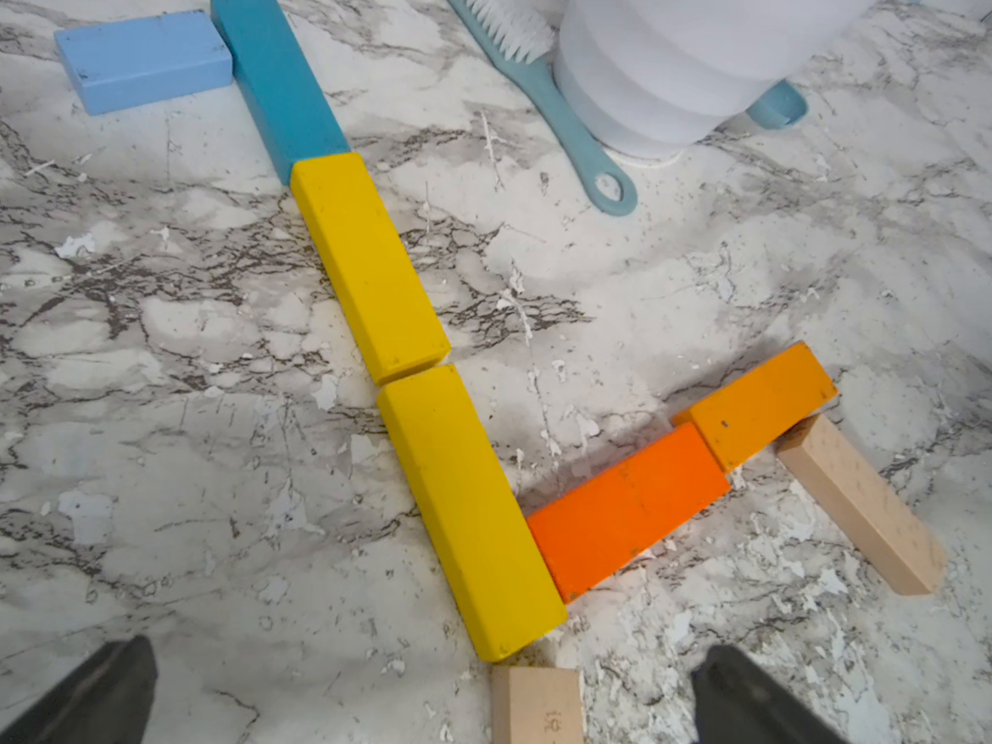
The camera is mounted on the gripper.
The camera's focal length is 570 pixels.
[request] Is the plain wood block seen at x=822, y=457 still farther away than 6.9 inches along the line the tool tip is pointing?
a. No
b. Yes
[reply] a. No
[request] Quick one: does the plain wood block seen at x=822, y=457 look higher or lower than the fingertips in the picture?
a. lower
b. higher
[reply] b. higher
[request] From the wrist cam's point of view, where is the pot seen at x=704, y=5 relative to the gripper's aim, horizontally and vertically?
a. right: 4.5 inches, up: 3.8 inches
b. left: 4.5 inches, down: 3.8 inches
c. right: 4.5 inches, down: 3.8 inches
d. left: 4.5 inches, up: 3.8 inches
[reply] a. right: 4.5 inches, up: 3.8 inches
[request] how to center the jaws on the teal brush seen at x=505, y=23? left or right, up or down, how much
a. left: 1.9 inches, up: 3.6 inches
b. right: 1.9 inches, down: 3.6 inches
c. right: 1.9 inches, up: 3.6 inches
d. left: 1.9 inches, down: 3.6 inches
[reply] c. right: 1.9 inches, up: 3.6 inches
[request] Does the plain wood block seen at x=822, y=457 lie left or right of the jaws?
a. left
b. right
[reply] b. right
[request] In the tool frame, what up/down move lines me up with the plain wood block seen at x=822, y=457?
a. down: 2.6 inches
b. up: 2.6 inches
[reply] a. down: 2.6 inches
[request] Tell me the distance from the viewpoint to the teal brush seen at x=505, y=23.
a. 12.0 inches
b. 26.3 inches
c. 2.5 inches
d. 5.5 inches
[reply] a. 12.0 inches
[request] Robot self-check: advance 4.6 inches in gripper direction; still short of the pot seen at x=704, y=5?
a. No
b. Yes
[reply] b. Yes
